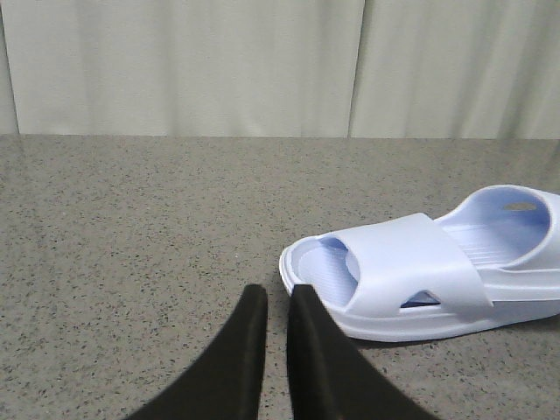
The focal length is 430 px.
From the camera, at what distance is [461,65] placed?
0.641 meters

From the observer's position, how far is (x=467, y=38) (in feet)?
2.043

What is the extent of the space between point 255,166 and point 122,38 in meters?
0.219

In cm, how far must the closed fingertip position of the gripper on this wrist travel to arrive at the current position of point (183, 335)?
19.2

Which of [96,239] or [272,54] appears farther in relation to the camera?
[272,54]

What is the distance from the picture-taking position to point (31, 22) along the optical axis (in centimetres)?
48.4

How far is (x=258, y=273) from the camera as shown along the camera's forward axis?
350 mm

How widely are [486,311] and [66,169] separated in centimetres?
42.6

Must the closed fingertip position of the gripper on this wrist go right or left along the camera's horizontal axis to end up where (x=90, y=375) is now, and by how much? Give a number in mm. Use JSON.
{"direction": "left", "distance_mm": 110}

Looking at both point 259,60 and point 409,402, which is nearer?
point 409,402

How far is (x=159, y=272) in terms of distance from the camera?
339 mm

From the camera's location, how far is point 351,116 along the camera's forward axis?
63.3cm

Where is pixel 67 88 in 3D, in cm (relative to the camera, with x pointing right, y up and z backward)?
(-25.7, 12.6, -52.6)

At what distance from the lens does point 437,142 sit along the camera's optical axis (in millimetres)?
662

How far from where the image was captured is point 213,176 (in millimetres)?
491

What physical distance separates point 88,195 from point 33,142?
0.156m

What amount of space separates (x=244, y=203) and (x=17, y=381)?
0.248 meters

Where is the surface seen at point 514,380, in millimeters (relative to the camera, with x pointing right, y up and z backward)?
(151, -121, -281)

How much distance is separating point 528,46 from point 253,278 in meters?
0.574

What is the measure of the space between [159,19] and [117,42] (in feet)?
0.186

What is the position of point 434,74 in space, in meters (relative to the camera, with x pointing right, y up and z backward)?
(0.226, 0.173, -0.638)

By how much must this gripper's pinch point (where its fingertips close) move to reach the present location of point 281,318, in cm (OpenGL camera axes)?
(0.1, -5.7, -19.2)

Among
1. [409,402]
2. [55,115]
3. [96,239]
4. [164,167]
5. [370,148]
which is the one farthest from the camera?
[370,148]

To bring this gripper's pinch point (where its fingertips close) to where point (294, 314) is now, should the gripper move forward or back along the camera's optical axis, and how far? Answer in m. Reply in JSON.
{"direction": "back", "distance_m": 0.019}

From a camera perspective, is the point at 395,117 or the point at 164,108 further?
the point at 395,117

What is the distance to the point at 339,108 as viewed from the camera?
622mm

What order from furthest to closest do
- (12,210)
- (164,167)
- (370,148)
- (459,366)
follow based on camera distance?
1. (370,148)
2. (164,167)
3. (12,210)
4. (459,366)
